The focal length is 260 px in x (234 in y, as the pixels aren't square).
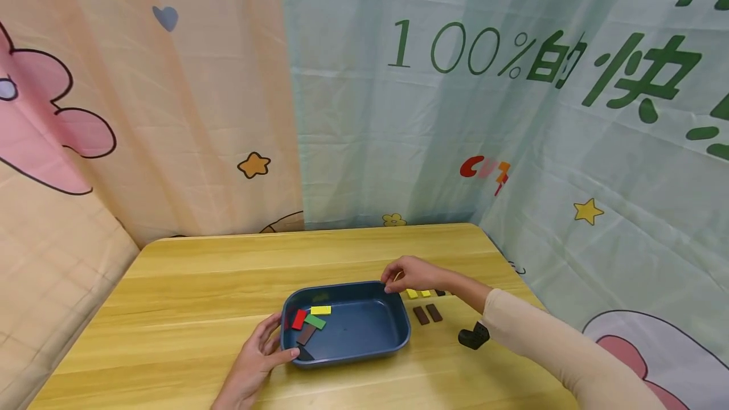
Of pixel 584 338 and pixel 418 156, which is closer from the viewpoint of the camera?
pixel 584 338

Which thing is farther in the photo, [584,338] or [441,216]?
[441,216]

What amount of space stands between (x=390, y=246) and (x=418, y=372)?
367 millimetres

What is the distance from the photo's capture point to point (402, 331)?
1.840 ft

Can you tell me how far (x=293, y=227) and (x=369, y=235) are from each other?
0.258 metres

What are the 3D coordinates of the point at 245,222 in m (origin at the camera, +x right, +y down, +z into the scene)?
(-0.363, 0.055, 0.790)

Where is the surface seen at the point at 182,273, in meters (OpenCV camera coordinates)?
(-0.452, 0.186, 0.650)

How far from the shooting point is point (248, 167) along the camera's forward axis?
2.254ft

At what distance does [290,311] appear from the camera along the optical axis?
558 millimetres

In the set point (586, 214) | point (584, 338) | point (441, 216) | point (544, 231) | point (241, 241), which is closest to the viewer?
point (584, 338)

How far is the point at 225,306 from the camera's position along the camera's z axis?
58.2cm

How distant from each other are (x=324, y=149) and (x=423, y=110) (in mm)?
275

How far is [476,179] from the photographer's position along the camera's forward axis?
2.879 ft

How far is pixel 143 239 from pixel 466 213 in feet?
3.335

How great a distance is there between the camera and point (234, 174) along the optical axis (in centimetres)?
68.9

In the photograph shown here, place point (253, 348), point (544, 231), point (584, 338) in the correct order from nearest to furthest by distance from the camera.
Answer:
point (584, 338), point (253, 348), point (544, 231)

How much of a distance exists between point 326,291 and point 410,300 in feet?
0.656

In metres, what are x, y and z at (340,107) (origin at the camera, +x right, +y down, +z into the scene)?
(-0.065, -0.262, 0.637)

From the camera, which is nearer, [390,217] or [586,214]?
[586,214]

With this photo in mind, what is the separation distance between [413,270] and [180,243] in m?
0.656

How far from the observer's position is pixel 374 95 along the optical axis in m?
0.643

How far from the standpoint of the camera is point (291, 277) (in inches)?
26.59

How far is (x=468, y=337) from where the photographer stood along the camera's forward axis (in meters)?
0.432
